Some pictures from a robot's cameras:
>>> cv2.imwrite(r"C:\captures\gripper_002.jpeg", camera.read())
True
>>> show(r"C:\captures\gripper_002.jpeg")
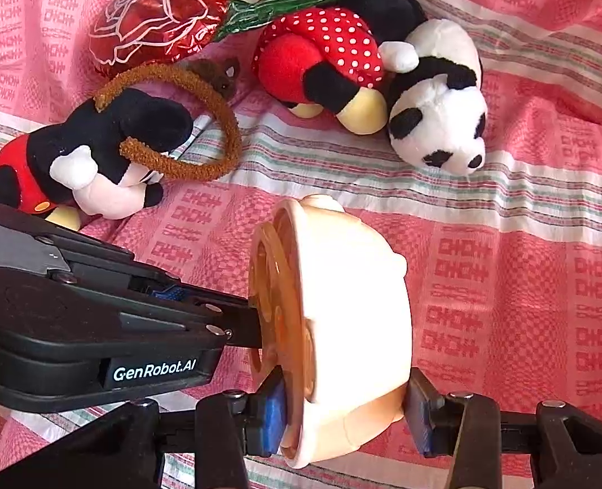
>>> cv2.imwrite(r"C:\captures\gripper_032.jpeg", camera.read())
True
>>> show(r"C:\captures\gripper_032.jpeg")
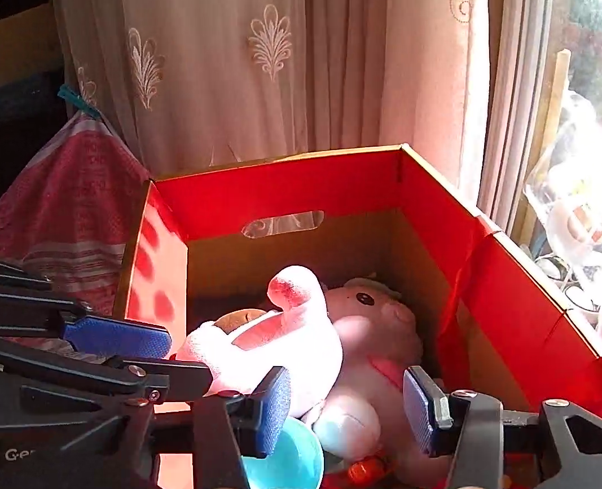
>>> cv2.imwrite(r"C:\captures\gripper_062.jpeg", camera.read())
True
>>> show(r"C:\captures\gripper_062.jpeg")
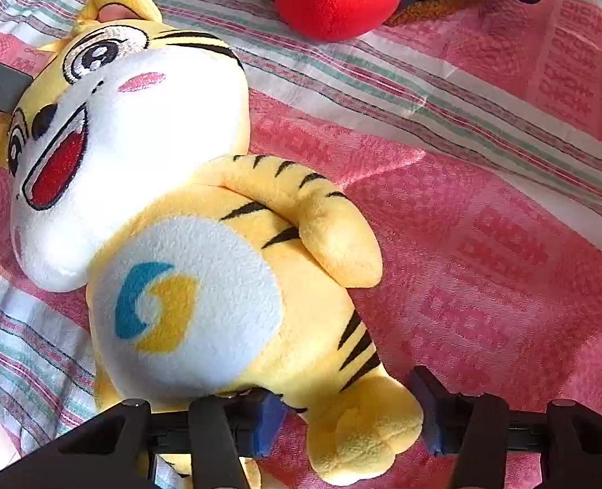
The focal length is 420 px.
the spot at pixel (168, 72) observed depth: 11 centimetres
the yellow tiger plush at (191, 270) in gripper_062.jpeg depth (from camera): 11 centimetres
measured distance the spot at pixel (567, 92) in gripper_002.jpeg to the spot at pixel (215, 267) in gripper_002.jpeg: 39 centimetres
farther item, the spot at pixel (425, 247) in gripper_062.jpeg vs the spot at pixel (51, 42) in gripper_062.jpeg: the spot at pixel (51, 42) in gripper_062.jpeg
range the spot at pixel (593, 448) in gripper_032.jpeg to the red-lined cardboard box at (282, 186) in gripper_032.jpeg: 36 centimetres
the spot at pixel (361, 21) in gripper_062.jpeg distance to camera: 20 centimetres
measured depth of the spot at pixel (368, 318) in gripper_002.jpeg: 11 centimetres
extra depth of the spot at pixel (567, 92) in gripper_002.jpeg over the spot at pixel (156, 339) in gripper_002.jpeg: 25 centimetres
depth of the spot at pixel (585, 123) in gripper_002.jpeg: 33 centimetres
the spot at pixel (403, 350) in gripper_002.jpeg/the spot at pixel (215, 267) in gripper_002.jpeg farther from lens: the spot at pixel (215, 267) in gripper_002.jpeg
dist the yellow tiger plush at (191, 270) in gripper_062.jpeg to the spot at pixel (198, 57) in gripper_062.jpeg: 6 centimetres
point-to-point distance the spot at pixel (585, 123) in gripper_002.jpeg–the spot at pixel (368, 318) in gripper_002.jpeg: 37 centimetres
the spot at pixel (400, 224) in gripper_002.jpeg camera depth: 30 centimetres
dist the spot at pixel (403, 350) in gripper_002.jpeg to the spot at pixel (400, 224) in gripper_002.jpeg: 20 centimetres
